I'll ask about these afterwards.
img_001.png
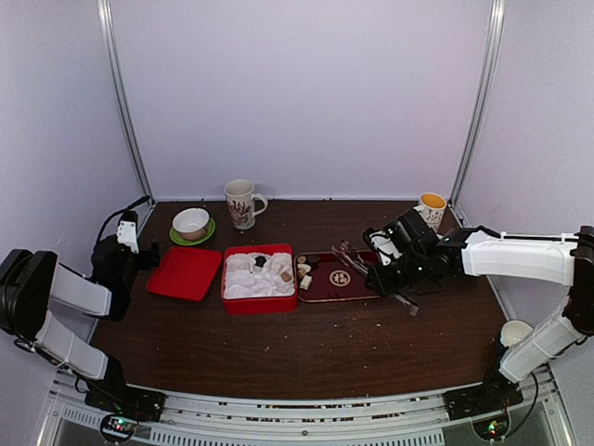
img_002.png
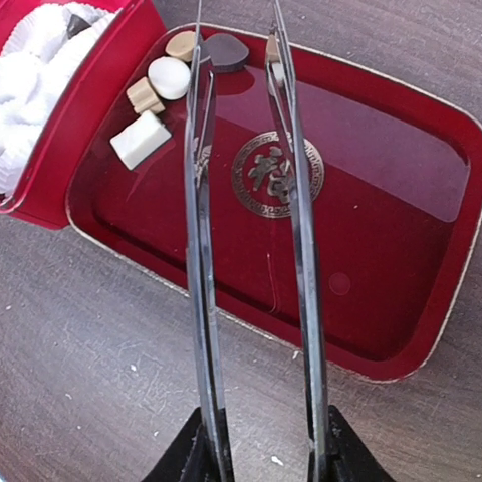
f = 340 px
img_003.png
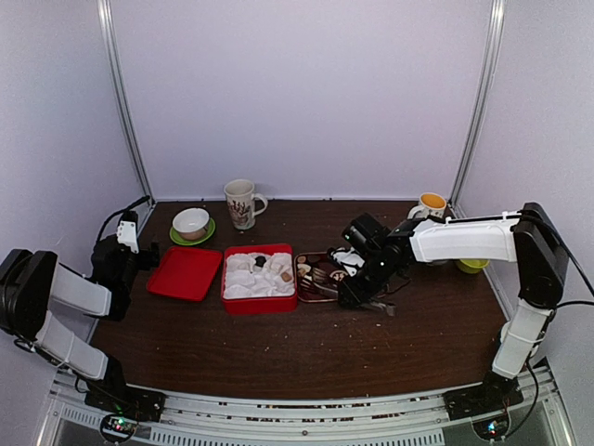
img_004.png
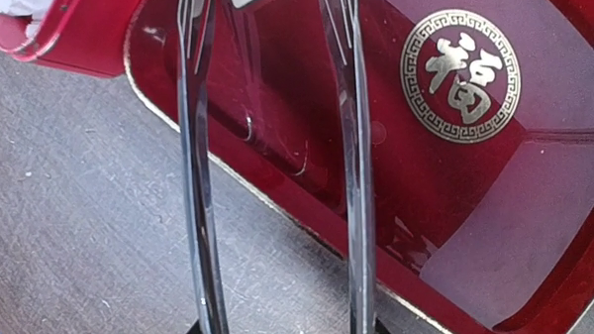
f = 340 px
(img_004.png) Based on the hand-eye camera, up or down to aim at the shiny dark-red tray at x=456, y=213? up
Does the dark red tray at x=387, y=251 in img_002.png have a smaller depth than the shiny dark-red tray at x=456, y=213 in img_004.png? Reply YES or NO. NO
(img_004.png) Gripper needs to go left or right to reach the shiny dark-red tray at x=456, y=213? right
